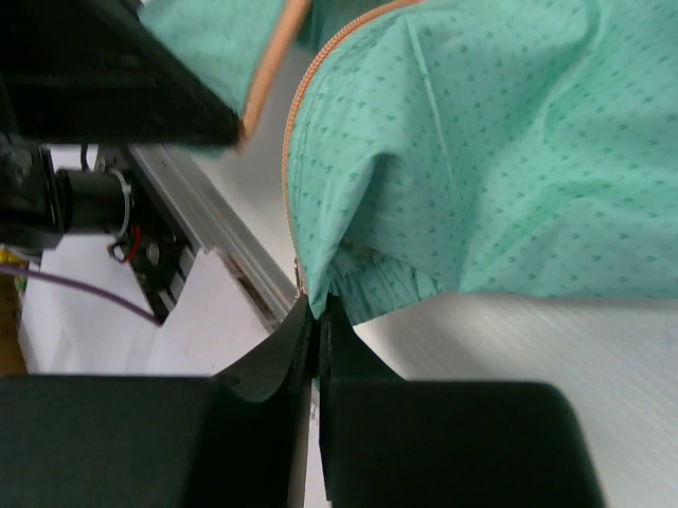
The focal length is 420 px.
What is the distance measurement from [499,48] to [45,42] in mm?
164

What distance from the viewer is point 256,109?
0.171 m

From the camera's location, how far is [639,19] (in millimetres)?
137

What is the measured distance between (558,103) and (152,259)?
0.360 meters

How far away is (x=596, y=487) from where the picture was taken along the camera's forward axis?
0.098 feet

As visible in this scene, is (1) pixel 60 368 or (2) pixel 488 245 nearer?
(2) pixel 488 245

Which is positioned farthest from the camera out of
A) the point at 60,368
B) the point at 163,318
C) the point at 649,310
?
the point at 60,368

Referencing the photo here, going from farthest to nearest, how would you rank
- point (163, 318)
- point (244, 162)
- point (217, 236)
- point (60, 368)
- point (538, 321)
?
1. point (60, 368)
2. point (163, 318)
3. point (217, 236)
4. point (244, 162)
5. point (538, 321)

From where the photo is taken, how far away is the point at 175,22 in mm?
164

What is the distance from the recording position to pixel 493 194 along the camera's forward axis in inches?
6.11

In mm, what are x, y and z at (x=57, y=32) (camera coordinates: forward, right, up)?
(149, -102, 83)

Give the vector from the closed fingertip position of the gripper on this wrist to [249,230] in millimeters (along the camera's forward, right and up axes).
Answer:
(151, -59, 38)

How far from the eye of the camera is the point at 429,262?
0.140 metres

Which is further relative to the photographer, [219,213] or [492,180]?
[219,213]

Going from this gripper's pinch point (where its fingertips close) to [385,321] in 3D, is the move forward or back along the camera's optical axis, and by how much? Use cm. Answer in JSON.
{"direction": "forward", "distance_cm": 7.1}

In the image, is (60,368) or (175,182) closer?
(175,182)

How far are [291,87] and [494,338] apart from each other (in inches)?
7.50

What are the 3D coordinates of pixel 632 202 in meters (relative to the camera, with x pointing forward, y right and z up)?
(0.130, 0.093, 0.018)

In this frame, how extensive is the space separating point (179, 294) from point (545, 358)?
303mm

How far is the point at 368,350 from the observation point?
9.5cm

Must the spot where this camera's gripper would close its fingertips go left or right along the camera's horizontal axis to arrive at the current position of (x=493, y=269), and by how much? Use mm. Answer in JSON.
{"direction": "right", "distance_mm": 63}

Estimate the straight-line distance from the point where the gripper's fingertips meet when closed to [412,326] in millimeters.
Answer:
76

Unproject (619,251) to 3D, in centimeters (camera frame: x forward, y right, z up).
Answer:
(13.2, 9.0, 0.3)

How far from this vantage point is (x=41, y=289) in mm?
701

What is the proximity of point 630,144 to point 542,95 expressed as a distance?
35 mm

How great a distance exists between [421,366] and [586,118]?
130 mm

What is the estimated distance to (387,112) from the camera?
0.121 m
